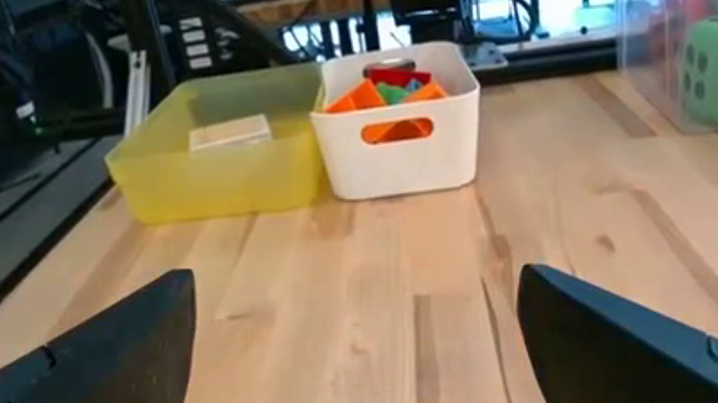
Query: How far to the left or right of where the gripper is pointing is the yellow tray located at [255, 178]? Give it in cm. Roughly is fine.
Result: 6 cm left
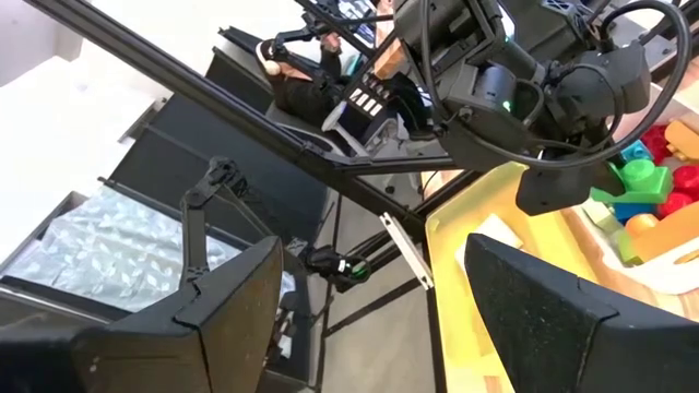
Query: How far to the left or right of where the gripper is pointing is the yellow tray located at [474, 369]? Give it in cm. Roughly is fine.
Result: 14 cm right
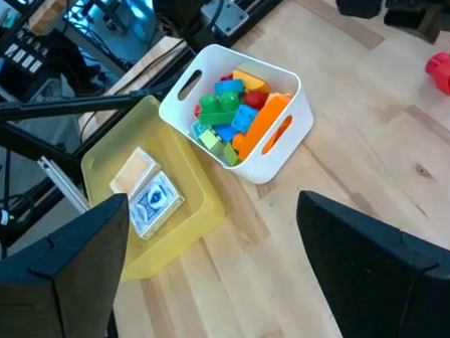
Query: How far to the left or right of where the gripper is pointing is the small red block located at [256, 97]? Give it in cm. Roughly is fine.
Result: 8 cm right
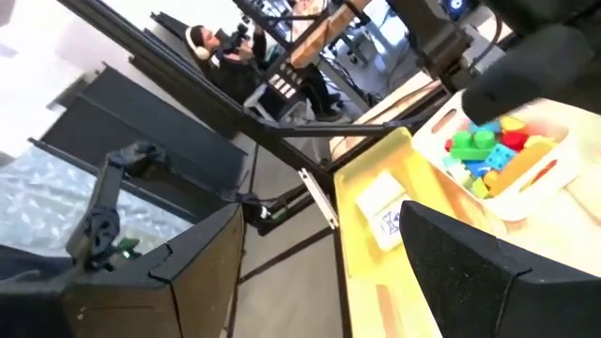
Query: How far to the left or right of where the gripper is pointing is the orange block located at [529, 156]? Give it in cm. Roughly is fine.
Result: 28 cm right
